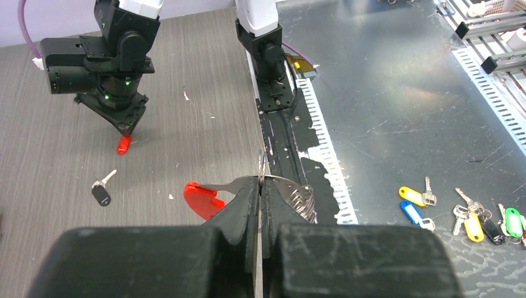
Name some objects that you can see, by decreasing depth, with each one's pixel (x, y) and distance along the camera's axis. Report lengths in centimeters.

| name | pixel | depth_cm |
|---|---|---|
| key with black head | [99, 192] | 50.9 |
| black key fob | [99, 192] | 50.8 |
| yellow key tag | [405, 192] | 46.6 |
| silver key | [428, 198] | 46.0 |
| blue key tag | [409, 208] | 45.1 |
| silver key | [476, 207] | 44.9 |
| silver key | [462, 213] | 44.5 |
| yellow key tag | [472, 225] | 43.4 |
| black key fob | [488, 226] | 43.3 |

